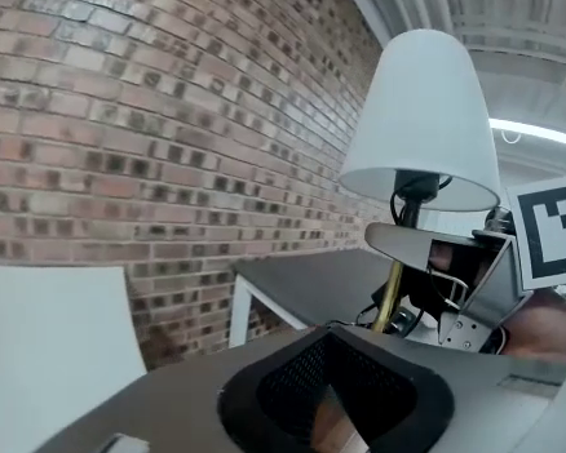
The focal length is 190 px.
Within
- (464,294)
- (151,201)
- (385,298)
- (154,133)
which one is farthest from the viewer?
(151,201)

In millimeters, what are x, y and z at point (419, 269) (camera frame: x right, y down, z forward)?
(103, 34, 124)

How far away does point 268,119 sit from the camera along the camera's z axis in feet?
2.31

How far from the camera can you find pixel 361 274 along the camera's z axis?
930 mm

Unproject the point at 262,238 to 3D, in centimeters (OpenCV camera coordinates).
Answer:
(-8.9, 5.1, 86.6)

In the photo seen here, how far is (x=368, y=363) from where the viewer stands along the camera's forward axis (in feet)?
0.22

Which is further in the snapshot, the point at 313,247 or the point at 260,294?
the point at 313,247

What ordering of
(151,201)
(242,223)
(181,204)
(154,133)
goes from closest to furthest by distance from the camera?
(154,133) < (151,201) < (181,204) < (242,223)

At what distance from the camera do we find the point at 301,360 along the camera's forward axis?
3.15 inches

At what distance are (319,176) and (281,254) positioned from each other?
0.46m

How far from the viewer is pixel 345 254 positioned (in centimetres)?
127.5

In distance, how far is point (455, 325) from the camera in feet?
0.33

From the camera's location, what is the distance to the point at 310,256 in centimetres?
108.3

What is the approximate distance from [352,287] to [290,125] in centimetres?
73.5

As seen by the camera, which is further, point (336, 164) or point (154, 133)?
point (336, 164)

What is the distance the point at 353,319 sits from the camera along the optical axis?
52.0cm

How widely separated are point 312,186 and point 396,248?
879 millimetres

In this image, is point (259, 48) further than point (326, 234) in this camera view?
No

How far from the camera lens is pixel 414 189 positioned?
14.5 cm

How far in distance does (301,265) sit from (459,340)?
0.83 meters

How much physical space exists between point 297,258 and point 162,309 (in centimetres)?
64.0

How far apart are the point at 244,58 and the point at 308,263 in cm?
90.8

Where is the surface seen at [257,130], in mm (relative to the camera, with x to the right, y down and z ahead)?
(-103, -358, 695)
